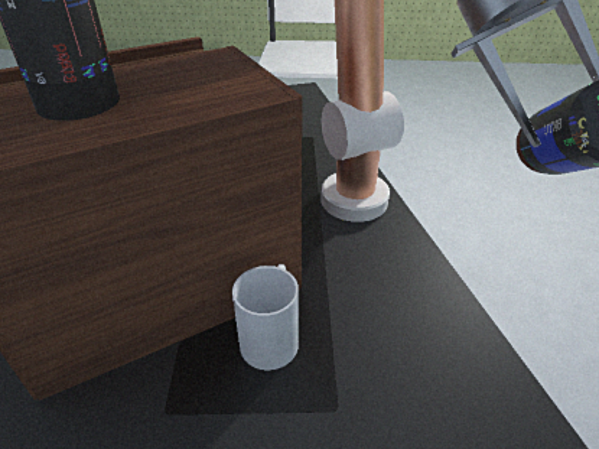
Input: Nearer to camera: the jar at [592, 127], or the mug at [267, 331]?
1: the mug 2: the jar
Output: 2
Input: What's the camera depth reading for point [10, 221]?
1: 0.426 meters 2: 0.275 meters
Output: 1
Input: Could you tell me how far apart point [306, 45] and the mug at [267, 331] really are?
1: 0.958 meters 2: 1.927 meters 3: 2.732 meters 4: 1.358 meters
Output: 2
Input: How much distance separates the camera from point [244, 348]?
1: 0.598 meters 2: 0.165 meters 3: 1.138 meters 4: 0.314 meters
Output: 1
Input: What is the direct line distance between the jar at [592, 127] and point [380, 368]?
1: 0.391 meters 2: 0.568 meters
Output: 1
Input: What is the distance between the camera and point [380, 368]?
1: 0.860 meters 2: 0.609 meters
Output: 2
